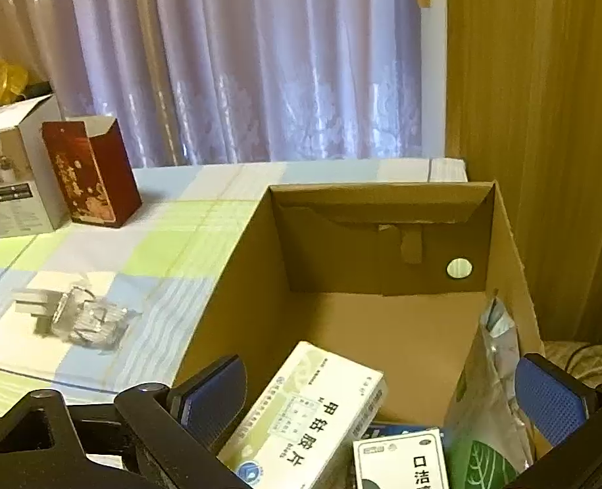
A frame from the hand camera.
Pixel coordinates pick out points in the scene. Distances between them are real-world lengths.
Let me check the distance from pixel (321, 246) to pixel (485, 203). Tell me briefly. Straight-line distance, pixel (321, 246) to pixel (485, 203): 15.9 centimeters.
How far off is pixel (485, 203) from whoever took this picture? Answer in a sentence. From where the picture was taken, pixel (485, 203) is about 40.8 centimeters away.
Is it pixel (22, 422) or pixel (321, 246) that's closer to the camera? Answer in a sentence. Between pixel (321, 246) and pixel (22, 422), the nearer to the camera turns out to be pixel (22, 422).
closer one? pixel (64, 308) / pixel (477, 169)
Answer in a sentence. Between pixel (477, 169) and pixel (64, 308), the nearer to the camera turns out to be pixel (64, 308).
Give the depth of pixel (122, 351) relative to the camera. Tell me briefly. The scene depth at pixel (122, 351) is 47.9 centimeters.
What's the z-distance of pixel (125, 427) from the camera? Tell me briefly. The camera sees pixel (125, 427) at a depth of 8.2 centimeters.
